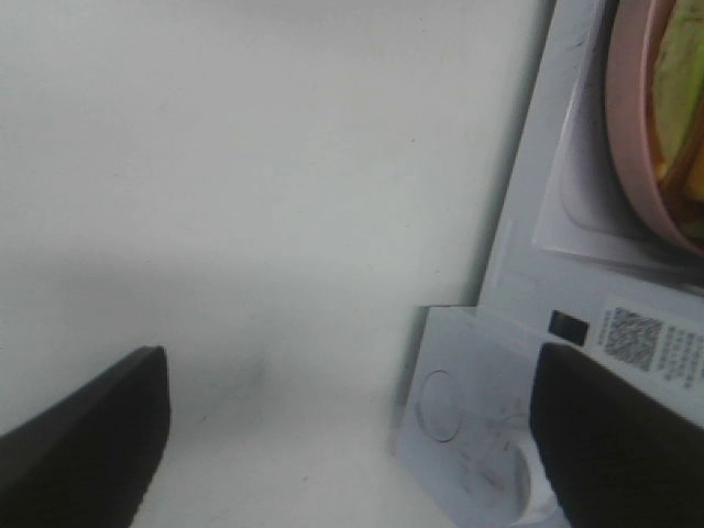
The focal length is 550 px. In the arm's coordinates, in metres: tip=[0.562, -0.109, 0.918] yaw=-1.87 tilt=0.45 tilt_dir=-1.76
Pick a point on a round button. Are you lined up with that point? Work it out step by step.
Round button: pixel (438, 409)
Spot straight below the gripper: (196, 210)
Offset right in the picture ≈ 0.110 m
Offset up in the picture ≈ -0.110 m
Picture right, in the arm's axes = (cos(yaw), sin(yaw)) = (cos(-1.87), sin(-1.87)) = (-0.295, -0.956)
Picture up, in the arm's axes = (-sin(yaw), cos(yaw)) = (0.956, -0.295)
Move = offset right * picture right + offset up * picture up = 0.110 * (-0.295, -0.956) + (-0.110) * (0.956, -0.295) = (-0.138, -0.073) m
New position = tip + move = (0.562, -0.109) + (-0.138, -0.073) = (0.424, -0.182) m
Length of the move = sqrt((-0.138)^2 + (-0.073)^2) = 0.156 m
Lined up (within 0.02 m)? 0.156 >= 0.02, so no
